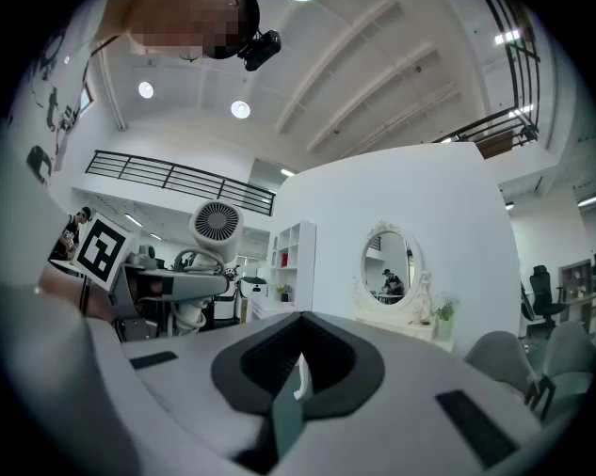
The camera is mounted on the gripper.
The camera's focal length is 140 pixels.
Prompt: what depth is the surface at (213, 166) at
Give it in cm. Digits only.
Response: 386

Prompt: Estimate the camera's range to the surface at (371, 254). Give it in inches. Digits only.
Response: 46

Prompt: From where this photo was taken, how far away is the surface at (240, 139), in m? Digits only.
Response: 4.41

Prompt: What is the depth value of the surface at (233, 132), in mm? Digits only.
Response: 4279

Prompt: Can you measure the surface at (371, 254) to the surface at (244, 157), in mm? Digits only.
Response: 5083

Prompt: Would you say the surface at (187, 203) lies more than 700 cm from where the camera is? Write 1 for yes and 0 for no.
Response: 0

